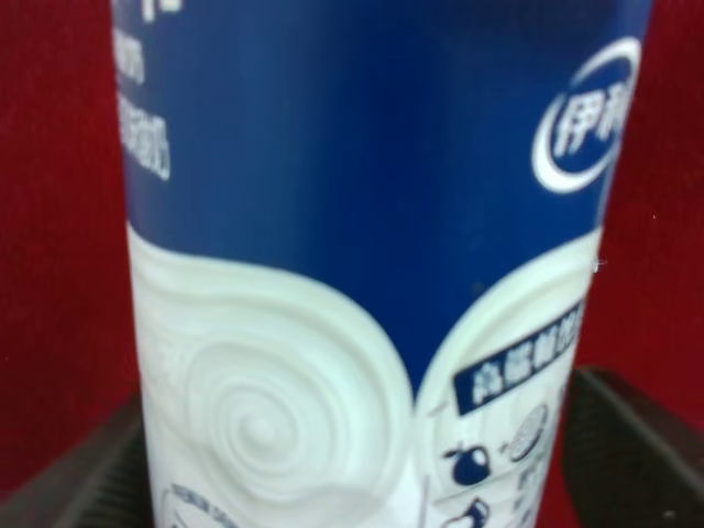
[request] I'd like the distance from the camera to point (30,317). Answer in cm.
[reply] 40.2 centimeters
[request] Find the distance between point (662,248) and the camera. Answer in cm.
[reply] 37.5 centimeters
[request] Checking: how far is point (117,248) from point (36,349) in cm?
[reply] 7.5 centimeters
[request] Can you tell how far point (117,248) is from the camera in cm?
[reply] 40.4 centimeters
